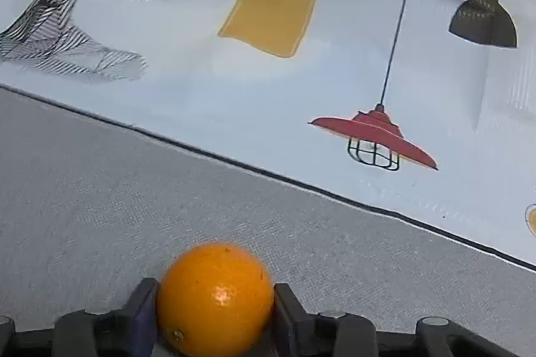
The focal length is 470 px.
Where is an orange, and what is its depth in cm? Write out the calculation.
Location: (215, 293)
Edges: (157, 302), (273, 302)
Size in the image = 273 - 157 = 116 px
Actual size ~ 3.3 cm
Distance from the camera = focal length * actual size / size in the image = 470 * 3.3 / 116 = 13.4 cm
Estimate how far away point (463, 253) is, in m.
0.20
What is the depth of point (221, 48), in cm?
31.9
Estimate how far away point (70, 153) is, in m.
0.22
